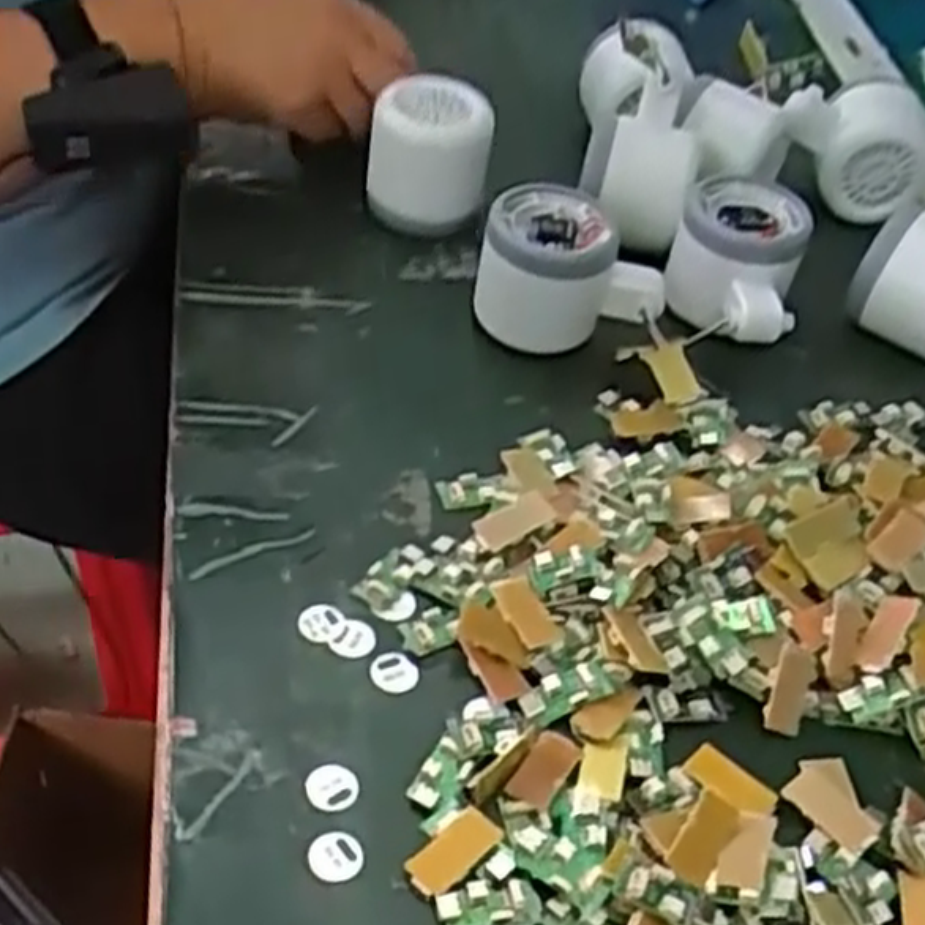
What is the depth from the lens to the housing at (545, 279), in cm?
54.8
